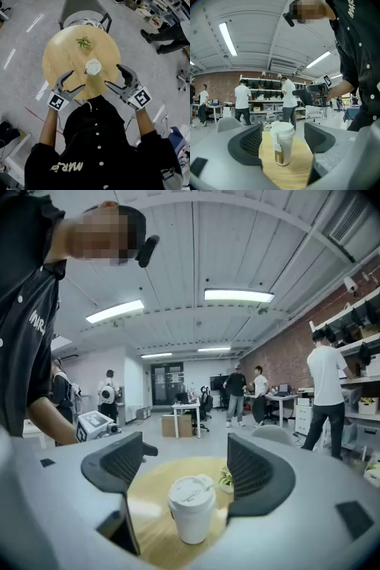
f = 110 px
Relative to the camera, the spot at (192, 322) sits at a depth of two hundred ninety-eight centimetres.
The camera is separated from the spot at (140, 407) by four hundred fifty-three centimetres.
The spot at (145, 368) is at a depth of five hundred thirty-eight centimetres.
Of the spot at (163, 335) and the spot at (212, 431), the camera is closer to the spot at (212, 431).
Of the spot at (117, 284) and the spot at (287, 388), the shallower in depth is the spot at (117, 284).
